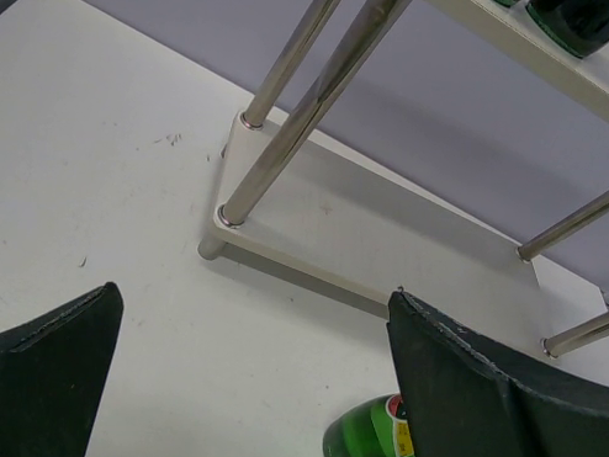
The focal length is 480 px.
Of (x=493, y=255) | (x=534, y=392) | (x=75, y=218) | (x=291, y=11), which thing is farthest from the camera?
(x=493, y=255)

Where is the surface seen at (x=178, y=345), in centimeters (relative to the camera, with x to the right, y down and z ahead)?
(-12.1, 11.2, 45.1)

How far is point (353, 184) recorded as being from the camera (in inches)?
24.86

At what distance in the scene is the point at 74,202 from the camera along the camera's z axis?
47.9 centimetres

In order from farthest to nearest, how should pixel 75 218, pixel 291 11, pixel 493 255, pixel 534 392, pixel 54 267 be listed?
pixel 493 255
pixel 291 11
pixel 75 218
pixel 54 267
pixel 534 392

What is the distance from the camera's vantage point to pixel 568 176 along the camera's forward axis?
0.800 meters

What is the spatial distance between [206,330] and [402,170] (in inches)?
18.91

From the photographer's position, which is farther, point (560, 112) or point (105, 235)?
point (560, 112)

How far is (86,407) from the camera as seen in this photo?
0.118 metres

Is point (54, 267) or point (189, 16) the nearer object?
point (54, 267)

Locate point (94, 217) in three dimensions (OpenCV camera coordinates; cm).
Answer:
(-21.6, -1.1, 48.2)

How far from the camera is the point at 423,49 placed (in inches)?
26.43

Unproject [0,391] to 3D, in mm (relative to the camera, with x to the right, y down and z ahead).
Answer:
(-53, 29, 80)

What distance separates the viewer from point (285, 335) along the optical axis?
1.710 feet

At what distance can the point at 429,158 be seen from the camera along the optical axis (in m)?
0.803

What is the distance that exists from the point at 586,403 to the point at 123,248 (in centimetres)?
46.9

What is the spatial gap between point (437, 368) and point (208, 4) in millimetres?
659

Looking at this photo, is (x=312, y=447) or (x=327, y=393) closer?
(x=312, y=447)

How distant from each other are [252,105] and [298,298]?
0.235 m

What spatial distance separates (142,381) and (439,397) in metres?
0.367

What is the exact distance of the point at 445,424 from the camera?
10.1cm

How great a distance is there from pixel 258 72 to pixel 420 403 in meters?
0.669

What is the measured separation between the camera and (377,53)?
26.90 inches
